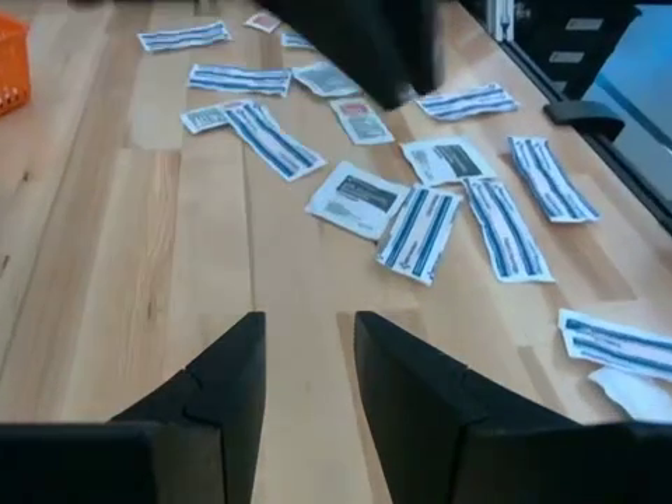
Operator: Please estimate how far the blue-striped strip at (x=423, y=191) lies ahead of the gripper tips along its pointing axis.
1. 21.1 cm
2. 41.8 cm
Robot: 1. 21.1 cm
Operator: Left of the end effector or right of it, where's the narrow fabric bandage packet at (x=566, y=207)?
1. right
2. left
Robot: 1. right
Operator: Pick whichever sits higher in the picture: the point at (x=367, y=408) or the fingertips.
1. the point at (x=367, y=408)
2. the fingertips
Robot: 2. the fingertips
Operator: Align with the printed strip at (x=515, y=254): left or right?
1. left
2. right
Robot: 2. right
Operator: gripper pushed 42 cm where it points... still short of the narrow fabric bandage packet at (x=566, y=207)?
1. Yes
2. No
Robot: 2. No
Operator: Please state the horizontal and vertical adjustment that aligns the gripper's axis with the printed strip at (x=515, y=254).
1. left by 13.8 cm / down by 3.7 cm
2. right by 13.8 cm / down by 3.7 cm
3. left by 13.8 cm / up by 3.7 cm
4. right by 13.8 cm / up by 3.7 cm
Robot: 2. right by 13.8 cm / down by 3.7 cm
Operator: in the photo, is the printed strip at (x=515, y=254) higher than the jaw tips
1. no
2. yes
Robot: 2. yes
